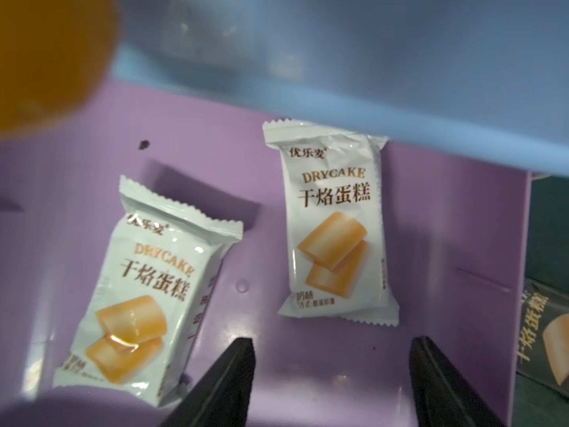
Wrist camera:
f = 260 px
Operator: What's the forward offset of the purple drawer at [43, 240] from the fingertips along the tool axis?
Robot: 4.1 centimeters
Operator: How far do the fingertips need to slide left or right to match up with the purple drawer at [43, 240]?
Robot: 13.5 centimeters left
Operator: In this camera frame, is the purple drawer at [43, 240] above or below where the gripper is pointing, i.e. should it move up or down?
Robot: up
